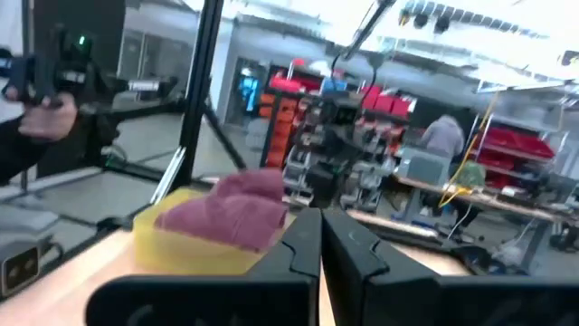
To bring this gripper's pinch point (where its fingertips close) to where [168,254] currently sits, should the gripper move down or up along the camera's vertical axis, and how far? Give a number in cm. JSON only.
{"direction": "down", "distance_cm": 11.2}

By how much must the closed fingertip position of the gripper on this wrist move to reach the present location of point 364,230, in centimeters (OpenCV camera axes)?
(0.9, -0.1, -3.2)

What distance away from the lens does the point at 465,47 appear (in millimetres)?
3491

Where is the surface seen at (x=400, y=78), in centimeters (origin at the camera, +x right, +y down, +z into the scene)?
(140.7, -109.7, 373.5)

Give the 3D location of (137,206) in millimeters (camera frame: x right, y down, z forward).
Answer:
(-313, 86, 594)

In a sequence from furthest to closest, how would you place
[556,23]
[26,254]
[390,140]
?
[556,23]
[390,140]
[26,254]

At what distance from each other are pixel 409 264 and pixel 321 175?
2.131ft

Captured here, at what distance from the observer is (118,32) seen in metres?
2.23

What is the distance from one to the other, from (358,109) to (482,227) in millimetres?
3123

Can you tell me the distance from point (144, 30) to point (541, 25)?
4.85 meters

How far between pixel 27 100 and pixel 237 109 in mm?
3799

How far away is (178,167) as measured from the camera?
0.69 meters

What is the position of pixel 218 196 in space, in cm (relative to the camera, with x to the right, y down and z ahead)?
(-11.2, 5.0, 45.3)

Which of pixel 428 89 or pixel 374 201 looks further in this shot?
pixel 428 89

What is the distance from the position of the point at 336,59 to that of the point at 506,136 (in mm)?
2150

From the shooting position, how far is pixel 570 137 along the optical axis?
3.50 metres

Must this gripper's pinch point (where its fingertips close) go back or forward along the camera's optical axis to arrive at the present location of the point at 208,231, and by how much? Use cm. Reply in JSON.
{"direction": "forward", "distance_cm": 30.4}

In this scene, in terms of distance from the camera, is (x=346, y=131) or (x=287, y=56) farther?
(x=287, y=56)

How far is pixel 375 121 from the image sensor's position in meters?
2.03

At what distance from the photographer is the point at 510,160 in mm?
3191

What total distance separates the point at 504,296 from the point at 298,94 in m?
2.35

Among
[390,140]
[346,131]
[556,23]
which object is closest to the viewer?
[346,131]

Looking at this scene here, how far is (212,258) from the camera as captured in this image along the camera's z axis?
16.04 inches

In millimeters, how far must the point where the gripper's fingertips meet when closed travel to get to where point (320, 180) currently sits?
606

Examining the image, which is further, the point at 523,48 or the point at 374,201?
the point at 523,48

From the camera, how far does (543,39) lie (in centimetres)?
327.4

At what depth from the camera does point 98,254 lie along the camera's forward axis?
1.387 feet
